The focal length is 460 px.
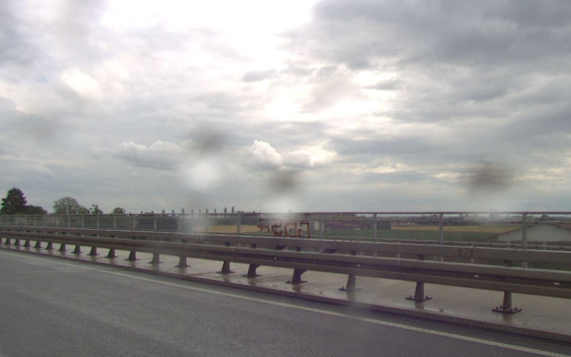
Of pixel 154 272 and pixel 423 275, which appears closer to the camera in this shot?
pixel 423 275

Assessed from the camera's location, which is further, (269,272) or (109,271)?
(109,271)

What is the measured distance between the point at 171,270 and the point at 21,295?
3167 millimetres

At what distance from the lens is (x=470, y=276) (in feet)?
19.7

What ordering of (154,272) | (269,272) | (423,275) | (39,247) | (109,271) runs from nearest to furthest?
1. (423,275)
2. (269,272)
3. (154,272)
4. (109,271)
5. (39,247)

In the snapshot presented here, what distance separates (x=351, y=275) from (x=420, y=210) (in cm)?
339

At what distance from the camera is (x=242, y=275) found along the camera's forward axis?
9673mm

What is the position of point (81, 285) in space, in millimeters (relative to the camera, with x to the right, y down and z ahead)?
(-4122, 2111, 9622)

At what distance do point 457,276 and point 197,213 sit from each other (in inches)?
478

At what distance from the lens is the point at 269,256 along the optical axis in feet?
29.3

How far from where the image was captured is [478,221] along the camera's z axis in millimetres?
9434

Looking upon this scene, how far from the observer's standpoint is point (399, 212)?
1085 centimetres

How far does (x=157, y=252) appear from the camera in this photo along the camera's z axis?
11853 millimetres

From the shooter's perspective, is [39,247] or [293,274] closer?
[293,274]

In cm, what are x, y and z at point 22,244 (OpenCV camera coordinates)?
(-1205, 299, 2218)

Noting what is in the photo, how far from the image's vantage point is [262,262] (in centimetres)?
900

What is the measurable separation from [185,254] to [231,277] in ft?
6.21

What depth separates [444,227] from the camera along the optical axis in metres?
10.1

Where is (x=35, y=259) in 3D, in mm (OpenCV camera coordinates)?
(-7905, 2516, 15198)

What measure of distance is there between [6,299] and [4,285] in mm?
1958

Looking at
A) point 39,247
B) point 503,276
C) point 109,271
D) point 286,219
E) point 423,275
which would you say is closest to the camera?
point 503,276

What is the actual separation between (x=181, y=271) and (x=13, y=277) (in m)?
3.89

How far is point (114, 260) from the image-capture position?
13325 mm
